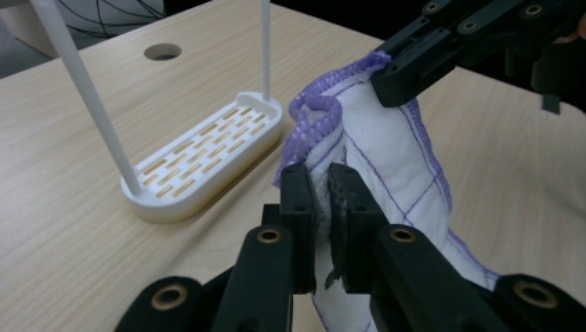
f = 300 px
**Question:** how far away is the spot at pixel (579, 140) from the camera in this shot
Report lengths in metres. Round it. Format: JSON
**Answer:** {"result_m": 0.35}

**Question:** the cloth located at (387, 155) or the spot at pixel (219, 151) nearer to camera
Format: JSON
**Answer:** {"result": "cloth located at (387, 155)"}

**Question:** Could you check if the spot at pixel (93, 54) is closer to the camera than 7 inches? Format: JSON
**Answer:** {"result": false}

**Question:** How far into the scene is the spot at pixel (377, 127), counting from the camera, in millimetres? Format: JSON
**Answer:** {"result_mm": 143}

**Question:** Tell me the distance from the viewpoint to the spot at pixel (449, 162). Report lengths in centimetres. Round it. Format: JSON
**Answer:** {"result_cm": 31}

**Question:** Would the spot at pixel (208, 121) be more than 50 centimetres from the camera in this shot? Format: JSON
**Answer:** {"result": false}

